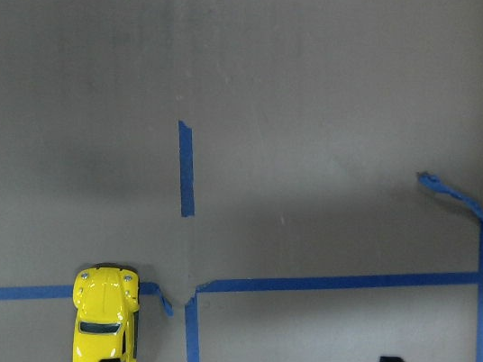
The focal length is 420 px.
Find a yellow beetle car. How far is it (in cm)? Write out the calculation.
Pixel: (105, 288)
Edge pixels: (75, 331), (136, 332)
Size in the image = √((136 - 75)² + (332 - 331)²) = 61 px
Real size ≈ 4.5 cm
Depth = focal length · real size / size in the image = 420 · 4.5 / 61 = 31.0 cm
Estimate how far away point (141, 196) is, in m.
0.32
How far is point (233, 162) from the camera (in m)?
0.32
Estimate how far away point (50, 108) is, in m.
0.32
